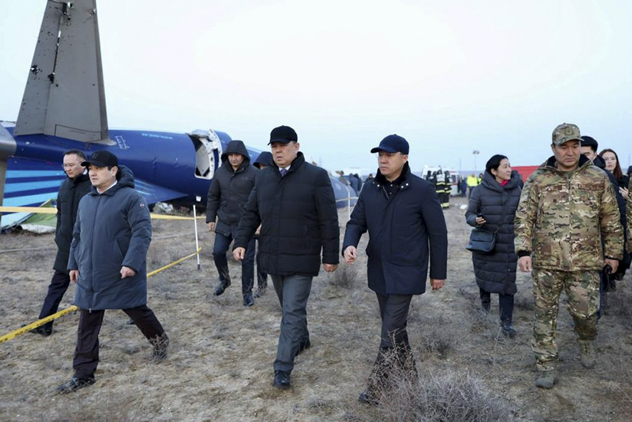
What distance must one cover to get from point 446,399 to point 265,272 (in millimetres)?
1803

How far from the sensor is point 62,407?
355 centimetres

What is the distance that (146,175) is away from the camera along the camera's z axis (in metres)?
13.5

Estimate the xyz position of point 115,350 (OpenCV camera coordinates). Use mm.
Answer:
(-2110, 1466, 4801)

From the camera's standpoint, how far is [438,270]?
3652 millimetres

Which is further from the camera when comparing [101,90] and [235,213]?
[101,90]

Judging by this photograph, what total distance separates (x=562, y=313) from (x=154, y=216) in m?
7.25

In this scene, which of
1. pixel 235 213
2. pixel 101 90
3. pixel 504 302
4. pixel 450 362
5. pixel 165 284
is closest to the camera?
pixel 450 362

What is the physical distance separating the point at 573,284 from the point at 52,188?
11.2m

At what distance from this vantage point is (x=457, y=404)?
3004mm

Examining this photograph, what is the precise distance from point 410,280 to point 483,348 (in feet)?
5.99

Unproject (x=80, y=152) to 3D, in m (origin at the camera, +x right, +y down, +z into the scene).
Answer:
(-2.58, -0.65, 5.00)

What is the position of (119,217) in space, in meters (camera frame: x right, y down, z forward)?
(-1.76, 0.06, 4.09)

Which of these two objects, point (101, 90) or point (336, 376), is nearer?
point (336, 376)

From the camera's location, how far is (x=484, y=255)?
5340mm

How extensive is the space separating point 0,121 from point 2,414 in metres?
9.56

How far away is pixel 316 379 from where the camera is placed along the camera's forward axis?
162 inches

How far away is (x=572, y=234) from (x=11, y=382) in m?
5.05

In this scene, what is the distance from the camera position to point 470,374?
3529 mm

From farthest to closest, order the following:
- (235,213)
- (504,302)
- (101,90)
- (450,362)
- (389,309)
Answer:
(101,90), (235,213), (504,302), (450,362), (389,309)

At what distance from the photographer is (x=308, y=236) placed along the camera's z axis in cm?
407

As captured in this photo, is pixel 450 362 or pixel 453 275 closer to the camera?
pixel 450 362

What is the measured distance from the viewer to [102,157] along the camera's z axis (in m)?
4.11
